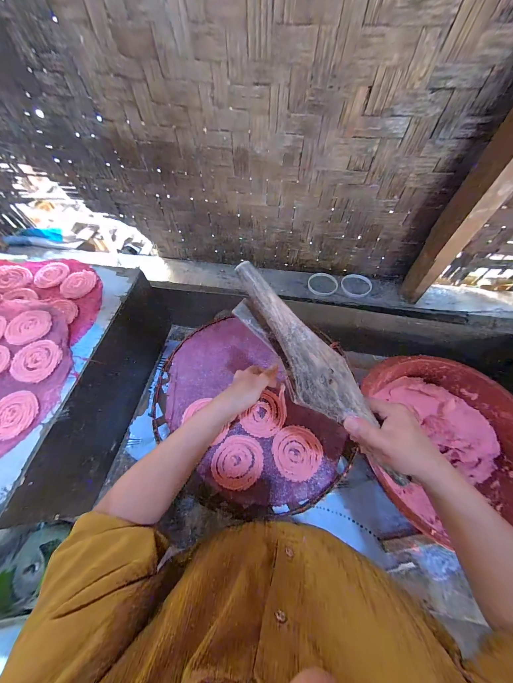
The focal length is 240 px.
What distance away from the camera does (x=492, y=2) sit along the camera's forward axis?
0.312m

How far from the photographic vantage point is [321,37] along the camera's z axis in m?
0.356

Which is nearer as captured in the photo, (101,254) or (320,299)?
(320,299)

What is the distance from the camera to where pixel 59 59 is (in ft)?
1.456

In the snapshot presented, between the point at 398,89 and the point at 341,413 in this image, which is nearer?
the point at 341,413

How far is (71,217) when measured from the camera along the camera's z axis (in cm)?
90.2

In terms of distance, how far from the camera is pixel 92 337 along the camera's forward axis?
508mm

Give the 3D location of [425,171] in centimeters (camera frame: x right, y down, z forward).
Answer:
(33.9, -34.2, 48.7)

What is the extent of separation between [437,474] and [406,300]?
568 millimetres

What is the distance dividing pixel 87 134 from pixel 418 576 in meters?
1.161

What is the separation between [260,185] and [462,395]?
27.25 inches

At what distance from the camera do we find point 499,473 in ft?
1.710

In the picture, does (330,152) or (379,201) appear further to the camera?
(379,201)

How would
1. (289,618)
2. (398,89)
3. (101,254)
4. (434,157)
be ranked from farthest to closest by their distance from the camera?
(101,254), (434,157), (398,89), (289,618)

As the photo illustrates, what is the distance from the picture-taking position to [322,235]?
659 mm

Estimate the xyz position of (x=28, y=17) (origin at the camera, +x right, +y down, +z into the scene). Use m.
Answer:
(-0.380, -0.542, 0.405)

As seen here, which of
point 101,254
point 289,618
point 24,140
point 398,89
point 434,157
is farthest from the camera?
point 101,254

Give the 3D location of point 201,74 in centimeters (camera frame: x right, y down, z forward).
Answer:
(-9.4, -45.8, 41.5)

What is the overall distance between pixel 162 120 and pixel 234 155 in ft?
0.501

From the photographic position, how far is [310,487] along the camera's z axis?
1.243 ft

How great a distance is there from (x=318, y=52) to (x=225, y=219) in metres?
0.364

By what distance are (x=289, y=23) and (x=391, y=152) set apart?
259 mm

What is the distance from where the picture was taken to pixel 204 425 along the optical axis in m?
0.339
